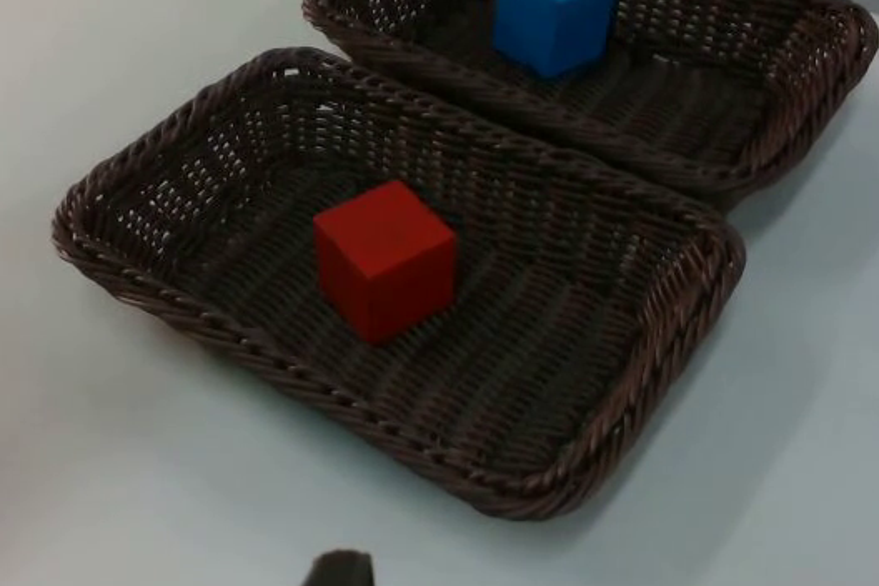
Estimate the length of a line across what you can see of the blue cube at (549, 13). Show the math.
Actual size: about 7.0 cm
Endpoints: (496, 6), (611, 23)
Size in pixels = sqrt((611 - 496)^2 + (23 - 6)^2) = 116 px
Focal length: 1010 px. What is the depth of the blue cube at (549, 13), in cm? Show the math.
Depth = focal length * actual size / size in pixels = 1010 * 7.0 / 116 = 60.9 cm
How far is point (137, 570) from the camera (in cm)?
42.4
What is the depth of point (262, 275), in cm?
51.9
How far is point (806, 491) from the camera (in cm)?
44.4
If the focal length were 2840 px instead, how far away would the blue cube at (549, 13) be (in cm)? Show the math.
Depth = focal length * actual size / size in pixels = 2840 * 7.0 / 116 = 171.4 cm
